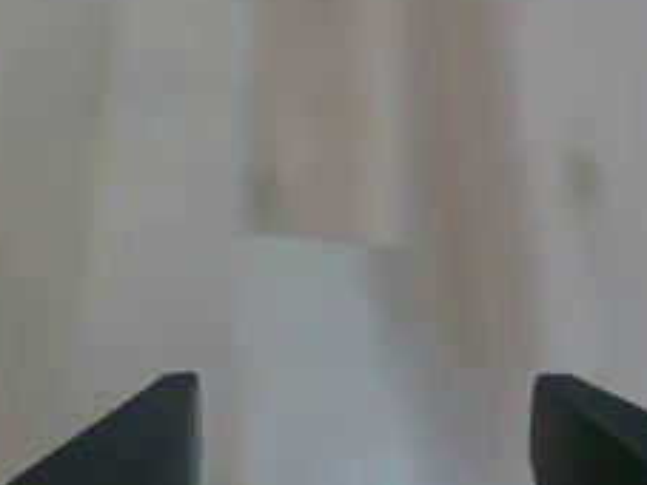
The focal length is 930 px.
**The spot at (471,378) — depth? Report lengths in centimetres. Answer in JSON.**
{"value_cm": 24.7}

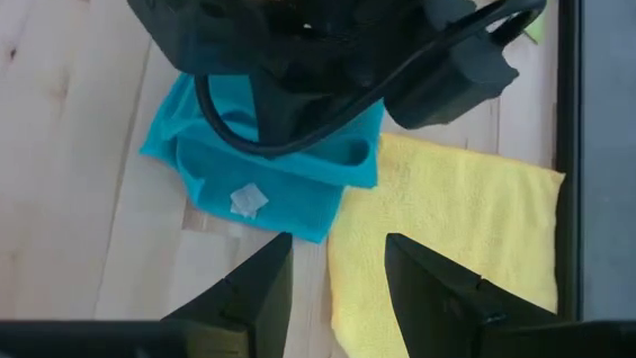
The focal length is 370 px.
**The spot at (178,61) — depth? Report lengths in centimetres. Answer in JSON.**
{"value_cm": 12.3}

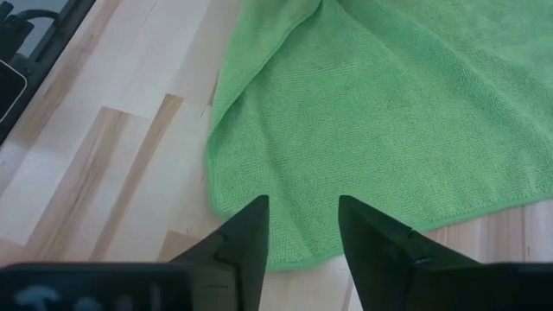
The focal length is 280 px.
**The spot at (74,199) — depth? Report lengths in centimetres. Answer in JSON.**
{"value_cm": 19.7}

